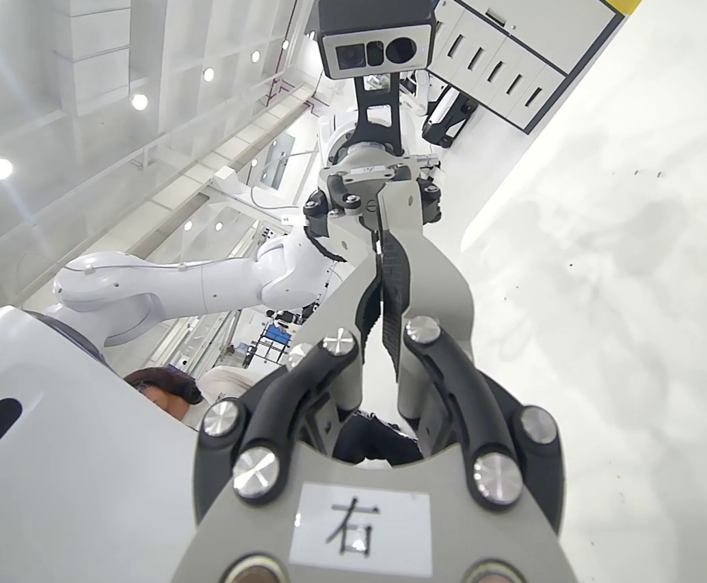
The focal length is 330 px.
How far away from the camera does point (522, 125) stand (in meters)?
1.799

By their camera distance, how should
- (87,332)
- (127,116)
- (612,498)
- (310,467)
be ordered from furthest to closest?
(127,116) → (87,332) → (612,498) → (310,467)

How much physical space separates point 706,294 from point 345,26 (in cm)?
25.0

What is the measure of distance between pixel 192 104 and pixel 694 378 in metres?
5.298

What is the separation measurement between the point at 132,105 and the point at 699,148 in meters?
4.621

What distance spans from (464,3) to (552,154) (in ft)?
5.504

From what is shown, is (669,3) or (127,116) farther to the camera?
(127,116)

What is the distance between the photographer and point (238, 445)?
7.2cm

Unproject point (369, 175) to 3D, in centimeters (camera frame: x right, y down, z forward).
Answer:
(1.2, -7.4, 20.0)

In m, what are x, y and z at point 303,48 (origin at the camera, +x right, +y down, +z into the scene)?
(-0.811, -4.054, 4.961)

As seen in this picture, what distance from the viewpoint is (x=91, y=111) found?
3.026 m

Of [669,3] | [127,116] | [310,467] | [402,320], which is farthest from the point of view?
[127,116]

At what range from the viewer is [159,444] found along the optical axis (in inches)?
15.63

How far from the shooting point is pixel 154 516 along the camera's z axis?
0.346 metres

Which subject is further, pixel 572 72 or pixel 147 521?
pixel 572 72

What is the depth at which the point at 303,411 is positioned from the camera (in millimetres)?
74

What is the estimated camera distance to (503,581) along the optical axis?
0.048 metres

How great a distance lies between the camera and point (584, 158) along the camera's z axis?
309 millimetres

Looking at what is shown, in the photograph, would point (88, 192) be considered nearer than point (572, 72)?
No

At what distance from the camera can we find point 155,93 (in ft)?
11.474

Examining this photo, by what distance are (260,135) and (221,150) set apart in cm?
67.0

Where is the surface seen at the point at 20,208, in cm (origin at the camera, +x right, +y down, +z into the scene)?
(-320.3, -78.1, 298.7)

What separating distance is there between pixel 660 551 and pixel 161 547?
1.313 ft
